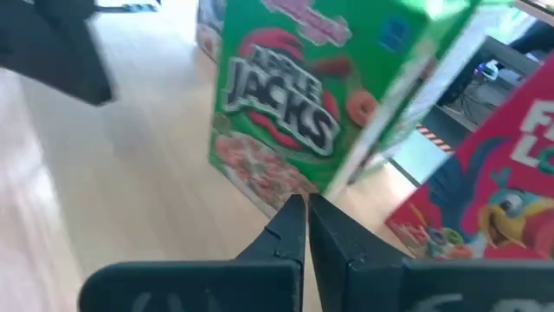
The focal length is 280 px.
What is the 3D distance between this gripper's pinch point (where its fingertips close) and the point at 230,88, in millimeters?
63

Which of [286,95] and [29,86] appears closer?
[286,95]

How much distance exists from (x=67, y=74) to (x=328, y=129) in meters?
0.10

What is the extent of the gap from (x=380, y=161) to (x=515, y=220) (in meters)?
0.09

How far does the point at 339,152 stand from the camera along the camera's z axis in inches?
4.30

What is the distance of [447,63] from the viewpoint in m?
0.12

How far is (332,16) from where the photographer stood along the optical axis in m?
0.09

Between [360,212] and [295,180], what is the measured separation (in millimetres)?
65

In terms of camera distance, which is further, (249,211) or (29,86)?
(29,86)

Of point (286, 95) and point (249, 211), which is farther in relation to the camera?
point (249, 211)

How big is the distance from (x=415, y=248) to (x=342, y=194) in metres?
0.05

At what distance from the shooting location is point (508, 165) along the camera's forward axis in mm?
107

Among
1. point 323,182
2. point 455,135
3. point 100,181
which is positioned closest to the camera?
point 323,182

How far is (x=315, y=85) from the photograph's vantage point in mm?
101

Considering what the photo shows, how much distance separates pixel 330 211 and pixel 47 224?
0.983ft

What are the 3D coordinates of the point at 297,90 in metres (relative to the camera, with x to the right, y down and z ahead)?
(0.006, -0.025, 0.107)

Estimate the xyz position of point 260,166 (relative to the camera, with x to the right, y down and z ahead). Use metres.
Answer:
(-0.011, 0.005, 0.142)

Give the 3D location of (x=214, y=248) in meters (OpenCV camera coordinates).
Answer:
(-0.033, 0.045, 0.139)

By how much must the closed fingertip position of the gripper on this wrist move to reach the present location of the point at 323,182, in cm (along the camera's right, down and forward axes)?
(0.7, -0.7, 1.2)

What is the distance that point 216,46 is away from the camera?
230mm

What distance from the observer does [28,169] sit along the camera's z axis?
11.55 inches

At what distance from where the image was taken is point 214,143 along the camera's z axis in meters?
0.16

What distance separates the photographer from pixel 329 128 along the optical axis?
0.11m

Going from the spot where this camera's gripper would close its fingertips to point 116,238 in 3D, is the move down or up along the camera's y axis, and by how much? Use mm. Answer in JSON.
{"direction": "down", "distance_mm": 20}

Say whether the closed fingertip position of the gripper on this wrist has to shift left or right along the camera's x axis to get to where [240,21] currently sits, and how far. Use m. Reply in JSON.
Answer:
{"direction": "left", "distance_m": 0.027}

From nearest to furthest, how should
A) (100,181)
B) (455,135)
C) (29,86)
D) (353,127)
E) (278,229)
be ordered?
(278,229), (353,127), (100,181), (29,86), (455,135)

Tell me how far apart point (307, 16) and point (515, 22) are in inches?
132.73
